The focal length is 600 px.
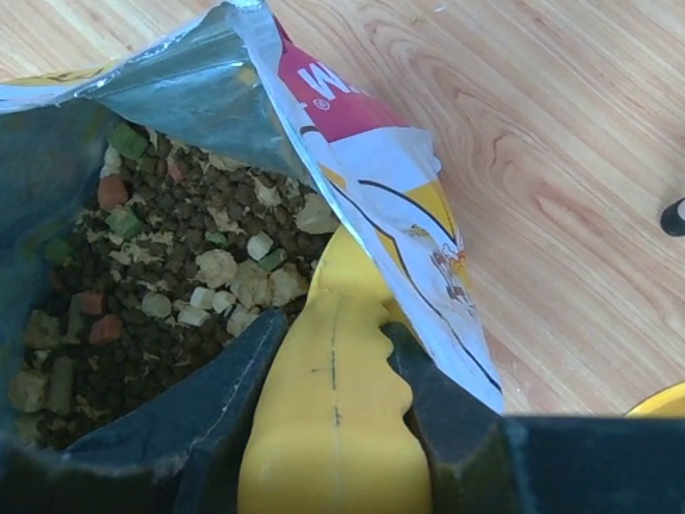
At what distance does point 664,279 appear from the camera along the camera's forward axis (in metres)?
0.361

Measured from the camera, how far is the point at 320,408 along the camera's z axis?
8.1 centimetres

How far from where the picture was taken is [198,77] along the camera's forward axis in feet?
0.472

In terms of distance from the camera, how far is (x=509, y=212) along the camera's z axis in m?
0.382

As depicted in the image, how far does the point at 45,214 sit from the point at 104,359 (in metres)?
0.074

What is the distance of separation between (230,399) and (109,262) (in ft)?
0.755

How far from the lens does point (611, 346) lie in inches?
14.47

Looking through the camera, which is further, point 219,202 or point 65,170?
point 219,202

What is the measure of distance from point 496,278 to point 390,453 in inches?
12.79

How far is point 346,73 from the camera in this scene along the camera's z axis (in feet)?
1.331

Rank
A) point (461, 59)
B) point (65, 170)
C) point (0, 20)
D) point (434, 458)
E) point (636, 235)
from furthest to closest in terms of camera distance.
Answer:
point (0, 20) > point (461, 59) > point (636, 235) > point (65, 170) > point (434, 458)

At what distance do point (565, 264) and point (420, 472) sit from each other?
332 millimetres

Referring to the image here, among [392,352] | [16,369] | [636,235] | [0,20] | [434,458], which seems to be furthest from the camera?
[0,20]

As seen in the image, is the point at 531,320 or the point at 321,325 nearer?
the point at 321,325

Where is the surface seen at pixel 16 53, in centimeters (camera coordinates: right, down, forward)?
(-24.9, -15.5, 46.1)

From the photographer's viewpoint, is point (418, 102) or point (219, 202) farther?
point (418, 102)

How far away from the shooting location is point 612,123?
1.208 ft

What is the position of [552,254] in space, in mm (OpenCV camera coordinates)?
(133, -2, 375)

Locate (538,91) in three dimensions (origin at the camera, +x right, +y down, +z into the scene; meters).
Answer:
(0.125, -0.105, 0.378)

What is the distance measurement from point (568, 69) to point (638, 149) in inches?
2.61

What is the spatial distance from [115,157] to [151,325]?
8.4 centimetres

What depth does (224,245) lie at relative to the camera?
292mm

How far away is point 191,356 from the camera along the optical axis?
298mm
